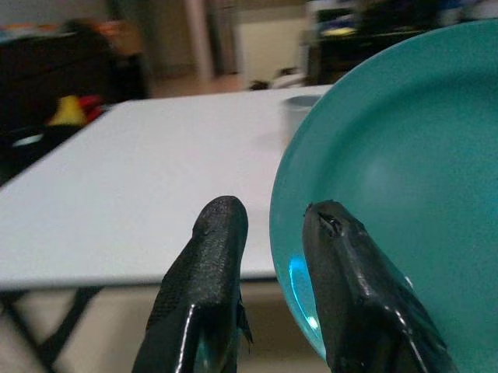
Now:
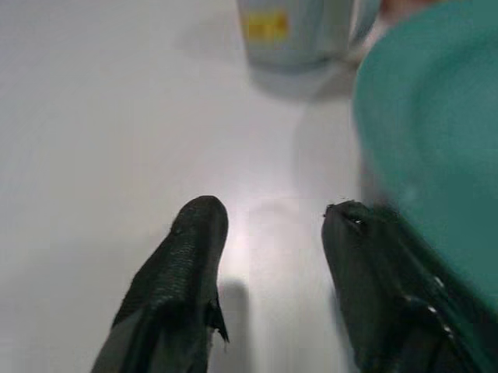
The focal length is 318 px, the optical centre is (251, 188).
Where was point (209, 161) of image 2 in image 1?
[243, 176]
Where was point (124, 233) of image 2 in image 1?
[209, 192]
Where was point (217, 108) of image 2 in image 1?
[249, 161]
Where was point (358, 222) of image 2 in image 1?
on the gripper
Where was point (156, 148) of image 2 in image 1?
[223, 171]
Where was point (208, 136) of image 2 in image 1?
[243, 169]
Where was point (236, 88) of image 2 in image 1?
[258, 155]
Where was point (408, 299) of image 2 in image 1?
on the gripper
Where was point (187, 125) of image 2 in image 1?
[236, 165]
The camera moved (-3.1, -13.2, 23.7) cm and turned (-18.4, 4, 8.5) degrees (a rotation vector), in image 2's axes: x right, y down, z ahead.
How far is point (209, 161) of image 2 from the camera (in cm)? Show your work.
Match in image 1: (243, 176)
Lens distortion: small
Without the rotation = (243, 176) rotated by (18.4, -4, -8.5) degrees = (210, 72)
Shift in y = 72 - 161 = -89 px
Pixels from centre = 72 - 188 = -116 px
Depth = (focal length * move down - pixels from centre * move ahead) / shift = (318 * (-13.2) - (-116) * 23.7) / (-89) = (-4197.6 - (-2749.2)) / (-89) = -1448.4 / (-89) = 16.3 cm
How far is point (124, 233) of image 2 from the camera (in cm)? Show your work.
Match in image 1: (209, 192)
Lens distortion: small
Without the rotation = (209, 192) rotated by (18.4, -4, -8.5) degrees = (177, 95)
Shift in y = 95 - 233 = -138 px
Pixels from centre = 95 - 188 = -93 px
Depth = (focal length * move down - pixels from centre * move ahead) / shift = (318 * (-13.2) - (-93) * 23.7) / (-138) = (-4197.6 - (-2204.1)) / (-138) = -1993.5 / (-138) = 14.4 cm
